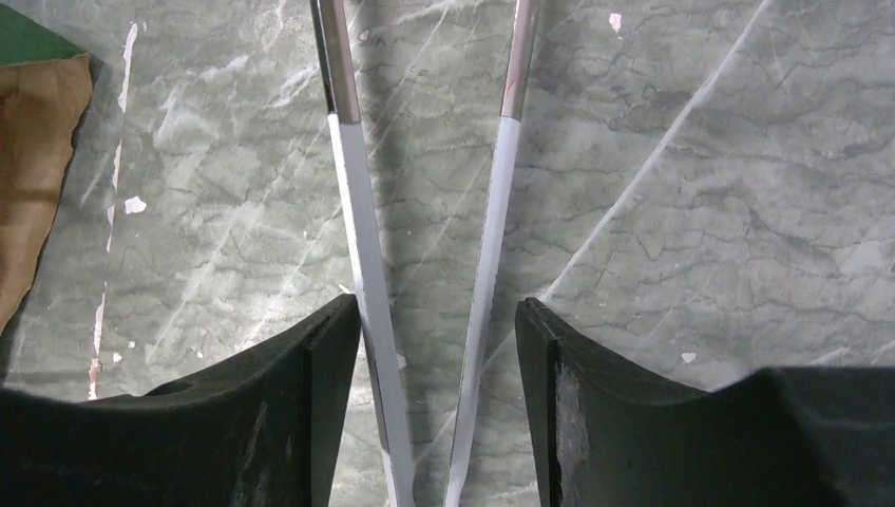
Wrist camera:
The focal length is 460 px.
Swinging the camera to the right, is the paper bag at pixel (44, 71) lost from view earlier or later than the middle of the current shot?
Earlier.
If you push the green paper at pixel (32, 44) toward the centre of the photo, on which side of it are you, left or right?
Left.
